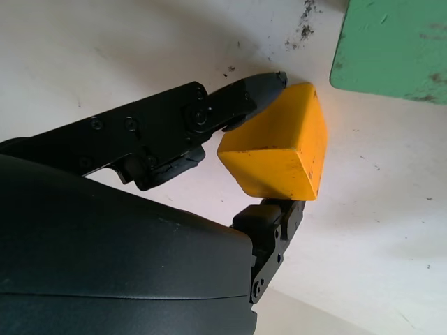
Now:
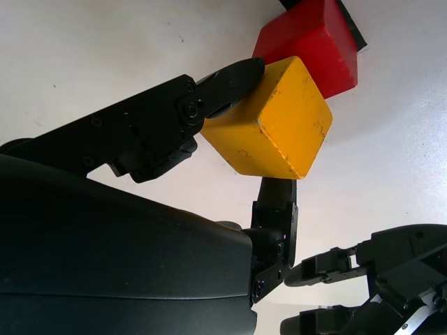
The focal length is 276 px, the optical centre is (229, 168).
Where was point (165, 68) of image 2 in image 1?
[347, 190]
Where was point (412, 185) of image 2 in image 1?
out of view
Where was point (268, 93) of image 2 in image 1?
moved
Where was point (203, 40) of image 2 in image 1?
[406, 169]
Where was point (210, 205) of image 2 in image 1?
[382, 288]
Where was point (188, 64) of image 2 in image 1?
[379, 187]
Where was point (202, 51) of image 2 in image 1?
[402, 177]
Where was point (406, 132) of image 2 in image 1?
out of view
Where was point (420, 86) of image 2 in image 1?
out of view
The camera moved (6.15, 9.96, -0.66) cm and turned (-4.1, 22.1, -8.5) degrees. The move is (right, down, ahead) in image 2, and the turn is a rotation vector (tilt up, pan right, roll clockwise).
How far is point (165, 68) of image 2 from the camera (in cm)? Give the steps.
Match in image 1: (347, 190)
Lens distortion: small
Corrected for the turn = (347, 190) rotated by (4.1, -22.1, 8.5) degrees = (231, 177)
Disparity in y = 177 − 68 = 109 px
Pixels from centre = 177 − 168 = 9 px
Depth = (focal length × move down − pixels from centre × move ahead) / disparity = (276 × 9.96 − 9 × (-0.66)) / 109 = (2748.96 − (-5.94)) / 109 = 2754.9 / 109 = 25.3 cm
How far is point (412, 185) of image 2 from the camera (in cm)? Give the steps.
Match in image 1: out of view, so can't triangulate
Depth by eye ≈ 28.7 cm
